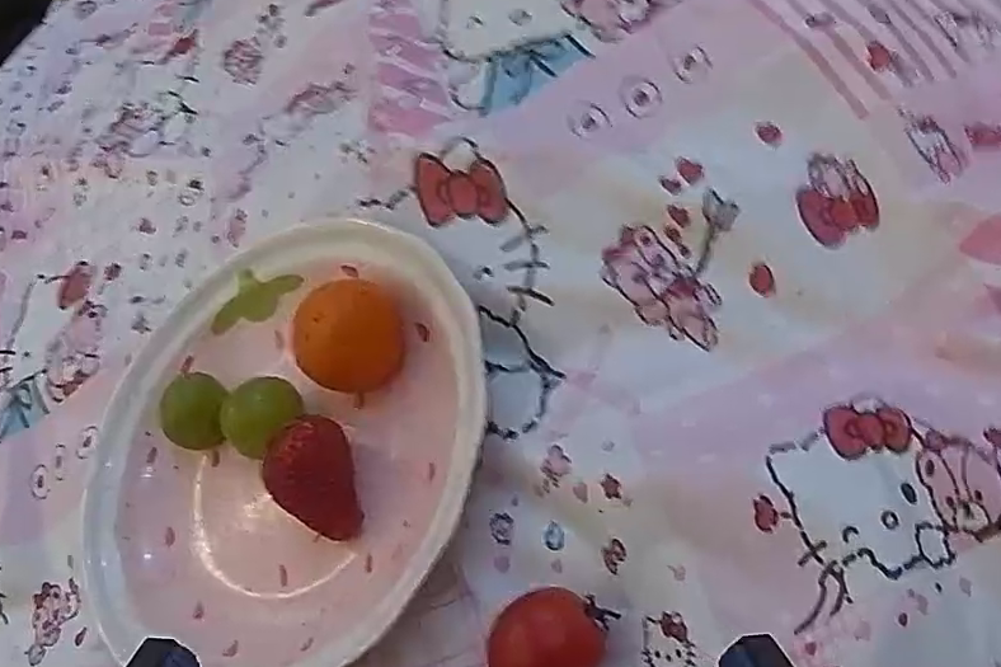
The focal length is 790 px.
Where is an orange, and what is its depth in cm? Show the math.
Position in the image: (344, 325)
Endpoints: (348, 278), (348, 393)
Size in the image = 393 - 278 = 115 px
Physical size ≈ 4.2 cm
Distance from the camera = focal length · physical size / size in the image = 790 · 4.2 / 115 = 28.9 cm
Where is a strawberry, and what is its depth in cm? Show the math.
Position in the image: (309, 469)
Endpoints: (298, 420), (319, 533)
Size in the image = √((319 - 298)² + (533 - 420)²) = 115 px
Physical size ≈ 4.0 cm
Distance from the camera = focal length · physical size / size in the image = 790 · 4.0 / 115 = 27.5 cm
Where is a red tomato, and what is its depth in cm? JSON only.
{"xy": [549, 640], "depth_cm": 20.0}
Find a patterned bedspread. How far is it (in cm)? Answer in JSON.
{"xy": [936, 113], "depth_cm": 19.3}
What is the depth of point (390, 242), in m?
0.290
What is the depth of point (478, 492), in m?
0.247
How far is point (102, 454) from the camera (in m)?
0.331
